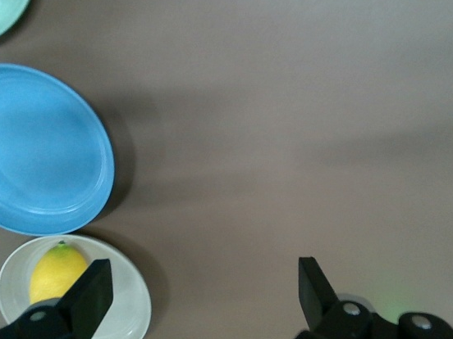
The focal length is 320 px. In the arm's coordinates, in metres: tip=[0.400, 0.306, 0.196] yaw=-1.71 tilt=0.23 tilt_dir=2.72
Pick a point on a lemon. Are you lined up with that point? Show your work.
Lemon: pixel (61, 266)
Going straight down, the gripper lands at: (226, 143)
Error right in the image ≈ -0.190 m
Error up in the image ≈ -0.138 m
Image right, in the arm's axes = (cos(yaw), sin(yaw)) = (cos(-1.71), sin(-1.71)) = (-0.139, -0.990)
Image up, in the arm's axes = (-sin(yaw), cos(yaw)) = (0.990, -0.139)
Move = error right × image right + error up × image up = -0.190 × (-0.139, -0.990) + (-0.138) × (0.990, -0.139) = (-0.110, 0.207) m
Target = tip + move = (0.400, 0.306) + (-0.110, 0.207) = (0.290, 0.513) m
Distance to move = √((-0.110)² + 0.207²) = 0.234 m
Lined up (within 0.02 m)? 0.234 ≥ 0.02, so no
